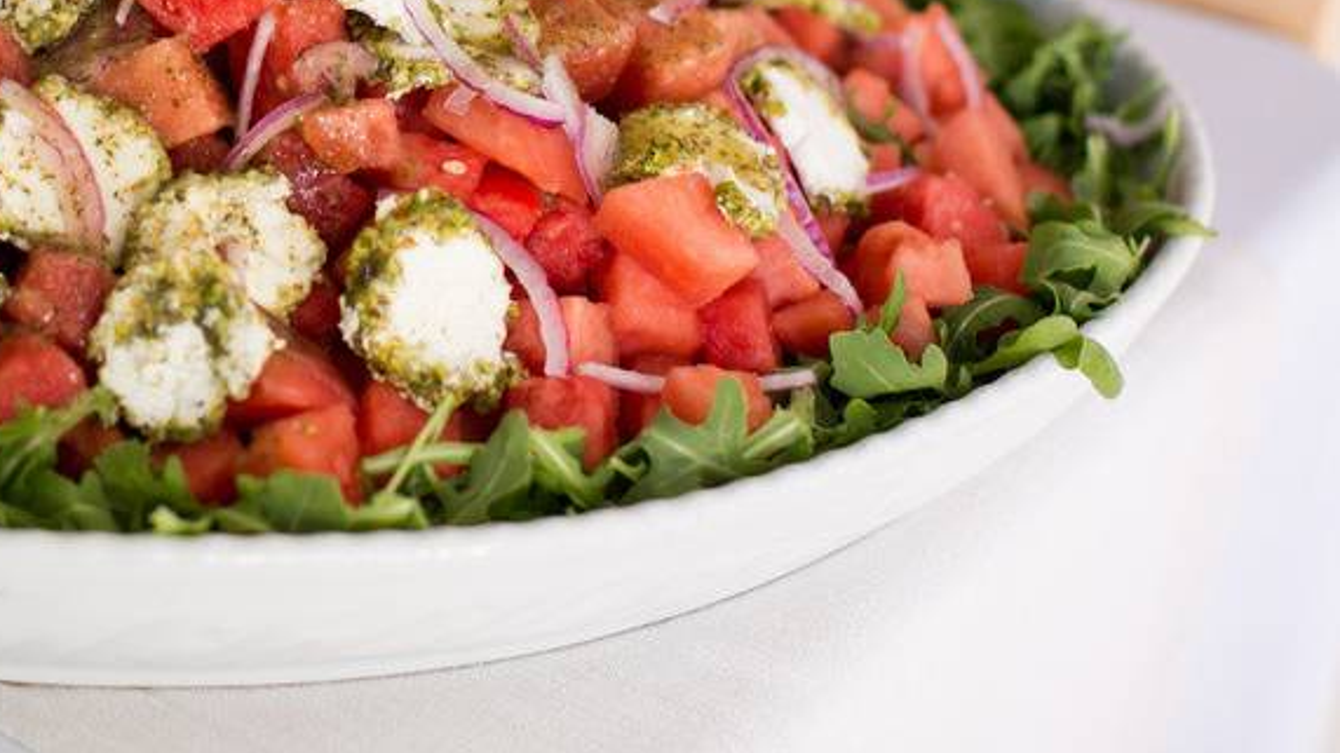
The distance between the lens and pixel (245, 341) is 63.3cm.
Seen from the camera, the stacked salad of watermelon and cheese near (273, 141) lies at a depth of 68.6cm.
The distance from the camera to pixel (482, 186) comes out to 69.0cm.
Taking depth into account, the stacked salad of watermelon and cheese near (273, 141) and the diced watermelon near (510, 141) are 5.2cm apart.
As far as I can tell, the sliced red onion near (456, 52) is 69.5cm from the camera.
The distance from the camera to the diced watermelon near (510, 141) is 68.9cm.
Along the camera's viewing axis, the herb-crusted cheese near (428, 301) is 64.8cm out.
